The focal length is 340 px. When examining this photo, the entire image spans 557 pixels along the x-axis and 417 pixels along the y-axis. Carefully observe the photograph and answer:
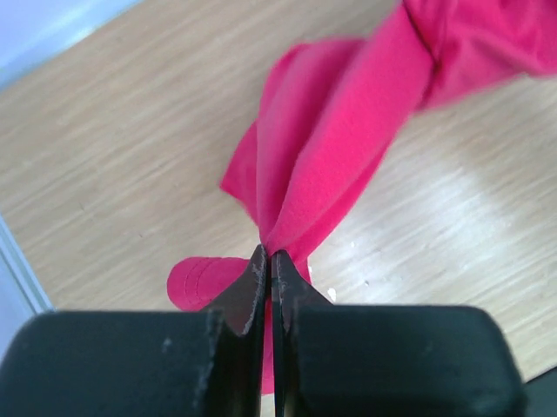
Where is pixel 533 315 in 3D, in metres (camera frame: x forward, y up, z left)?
(0.435, -0.136, -0.326)

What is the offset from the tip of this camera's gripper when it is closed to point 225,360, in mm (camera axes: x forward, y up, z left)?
(-108, 0, 3)

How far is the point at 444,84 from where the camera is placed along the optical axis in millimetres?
267

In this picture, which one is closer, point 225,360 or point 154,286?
point 225,360

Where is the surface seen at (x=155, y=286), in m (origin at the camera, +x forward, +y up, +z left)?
(0.463, -0.103, 0.168)

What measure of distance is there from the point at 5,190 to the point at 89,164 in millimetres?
128

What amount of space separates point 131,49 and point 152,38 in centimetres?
3.3

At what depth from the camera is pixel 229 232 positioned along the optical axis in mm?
456

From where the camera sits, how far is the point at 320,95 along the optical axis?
9.92 inches

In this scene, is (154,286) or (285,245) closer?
(285,245)

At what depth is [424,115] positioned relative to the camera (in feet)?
1.442

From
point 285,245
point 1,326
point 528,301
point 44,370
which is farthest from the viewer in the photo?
point 1,326

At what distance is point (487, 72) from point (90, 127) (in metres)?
0.468

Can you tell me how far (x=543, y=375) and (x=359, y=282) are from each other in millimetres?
263

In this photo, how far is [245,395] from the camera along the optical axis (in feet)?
0.202

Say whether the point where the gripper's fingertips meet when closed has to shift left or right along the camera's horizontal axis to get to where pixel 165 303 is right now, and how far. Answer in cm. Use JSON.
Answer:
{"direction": "left", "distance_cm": 15.1}

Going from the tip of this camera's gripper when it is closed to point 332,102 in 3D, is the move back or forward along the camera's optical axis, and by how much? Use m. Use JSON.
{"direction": "forward", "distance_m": 0.097}

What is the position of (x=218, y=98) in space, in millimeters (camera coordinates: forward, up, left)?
(455, 149, 81)

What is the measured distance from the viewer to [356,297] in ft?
1.469

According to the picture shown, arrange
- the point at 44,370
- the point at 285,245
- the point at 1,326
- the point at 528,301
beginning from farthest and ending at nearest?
the point at 1,326
the point at 528,301
the point at 285,245
the point at 44,370

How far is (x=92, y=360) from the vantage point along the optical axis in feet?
0.101

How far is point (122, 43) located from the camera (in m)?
0.461

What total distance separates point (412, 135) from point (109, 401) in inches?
18.34

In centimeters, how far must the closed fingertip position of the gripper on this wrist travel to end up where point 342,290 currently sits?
32.3

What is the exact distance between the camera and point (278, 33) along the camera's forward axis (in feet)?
1.473

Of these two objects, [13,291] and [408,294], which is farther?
[13,291]

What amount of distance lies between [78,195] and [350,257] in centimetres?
37.9
